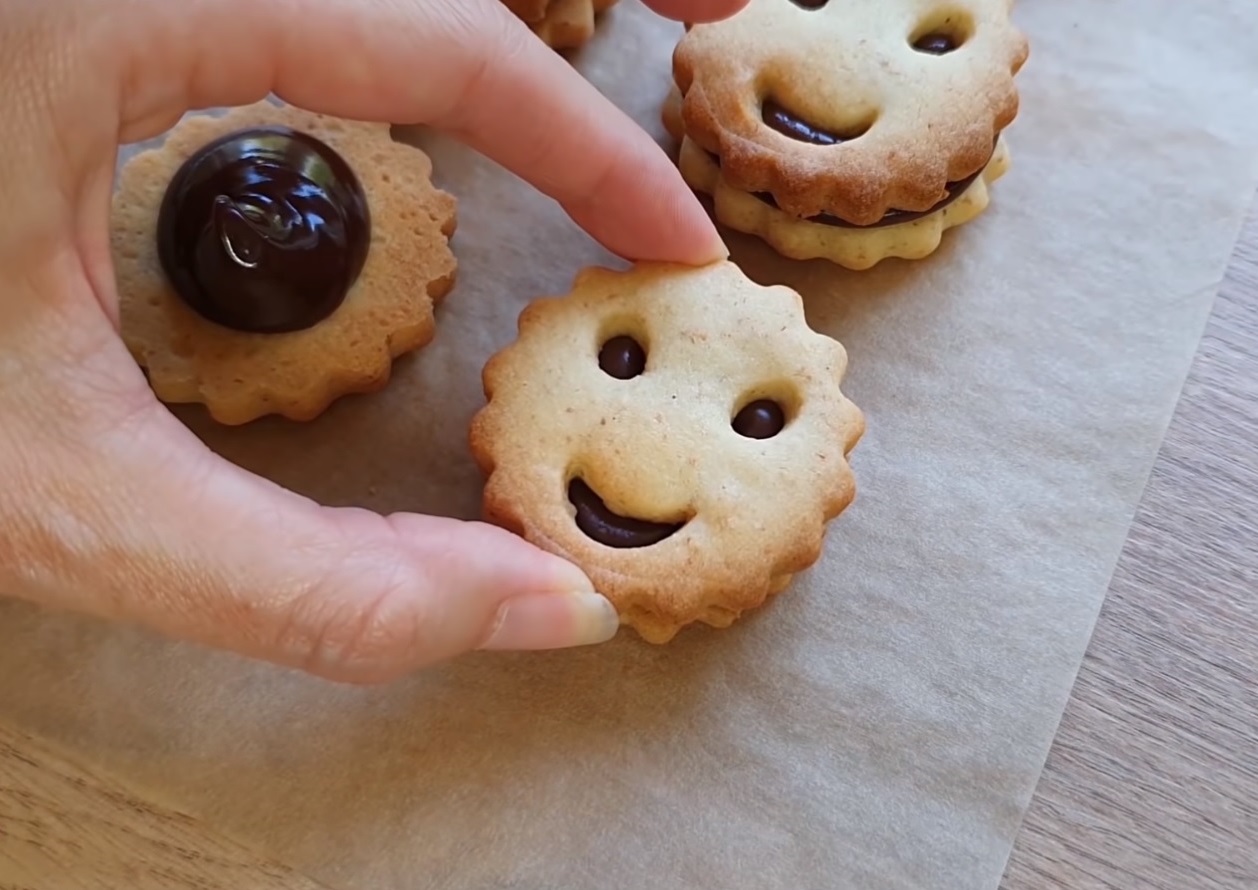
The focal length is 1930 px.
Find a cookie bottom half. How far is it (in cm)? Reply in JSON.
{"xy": [312, 349], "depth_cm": 25.1}
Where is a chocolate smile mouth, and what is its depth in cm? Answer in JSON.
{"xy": [614, 521], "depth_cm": 23.8}
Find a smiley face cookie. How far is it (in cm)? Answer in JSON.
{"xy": [671, 439], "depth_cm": 23.8}
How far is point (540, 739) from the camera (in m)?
0.236
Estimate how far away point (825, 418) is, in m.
0.242
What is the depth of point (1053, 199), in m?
0.272
